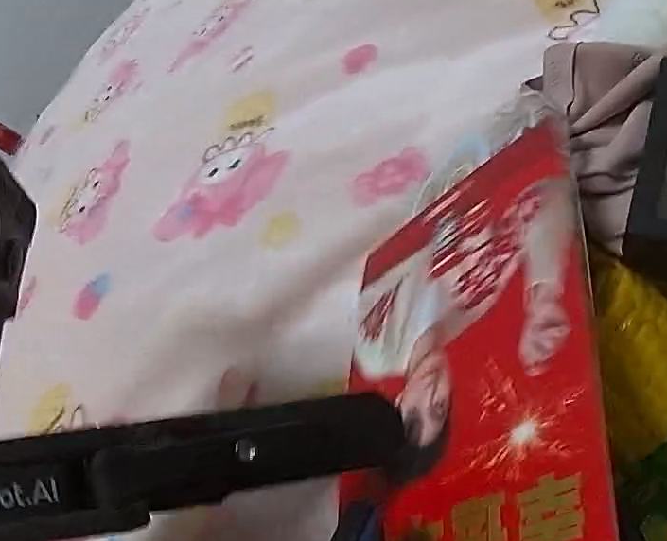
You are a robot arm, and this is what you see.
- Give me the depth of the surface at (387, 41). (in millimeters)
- 276 mm
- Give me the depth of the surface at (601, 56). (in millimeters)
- 180 mm
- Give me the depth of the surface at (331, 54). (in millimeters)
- 299 mm
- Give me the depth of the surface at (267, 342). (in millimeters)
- 240 mm
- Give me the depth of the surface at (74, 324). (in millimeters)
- 335 mm
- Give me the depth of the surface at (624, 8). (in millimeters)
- 188 mm
